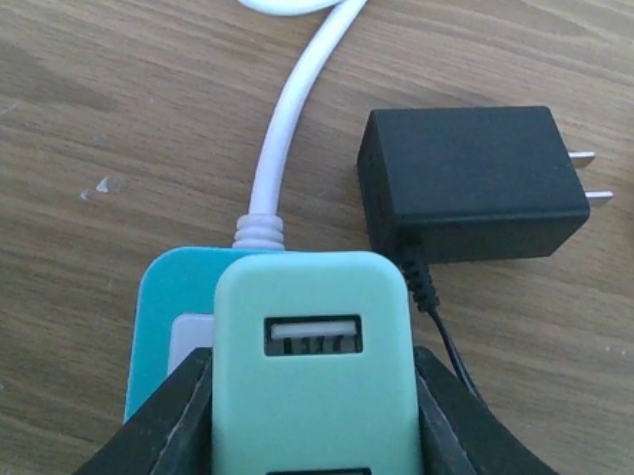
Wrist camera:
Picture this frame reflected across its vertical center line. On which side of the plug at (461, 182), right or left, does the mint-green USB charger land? right
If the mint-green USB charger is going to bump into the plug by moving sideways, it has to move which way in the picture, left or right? right
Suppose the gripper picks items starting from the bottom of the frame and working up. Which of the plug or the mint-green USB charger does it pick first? the mint-green USB charger
